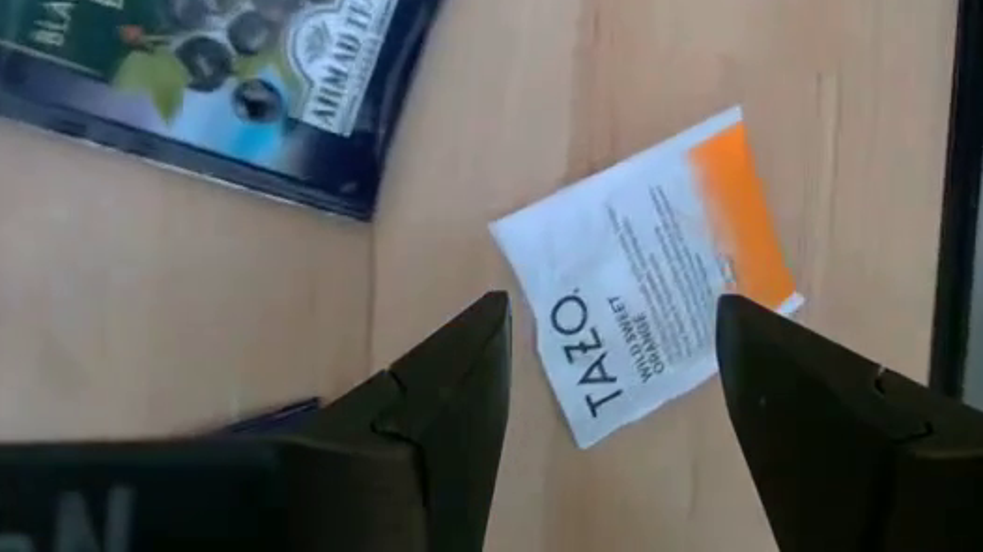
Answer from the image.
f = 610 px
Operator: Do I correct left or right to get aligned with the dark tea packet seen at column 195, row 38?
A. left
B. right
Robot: A
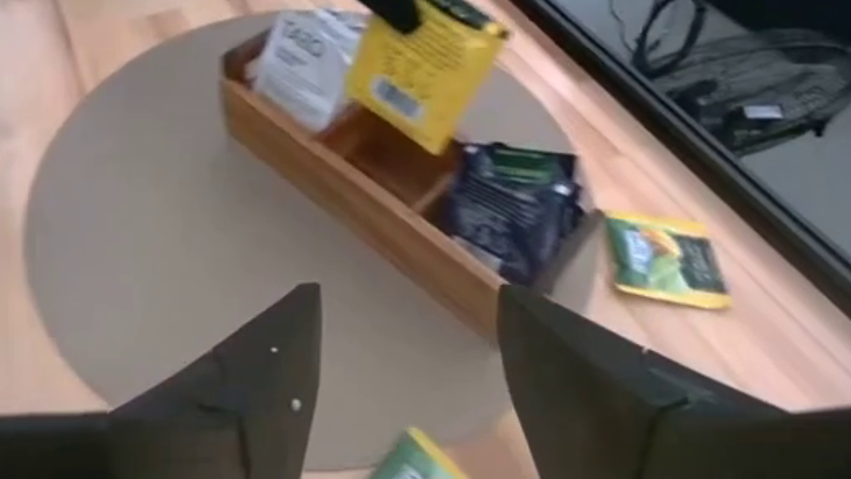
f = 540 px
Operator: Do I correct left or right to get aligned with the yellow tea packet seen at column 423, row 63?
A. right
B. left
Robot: A
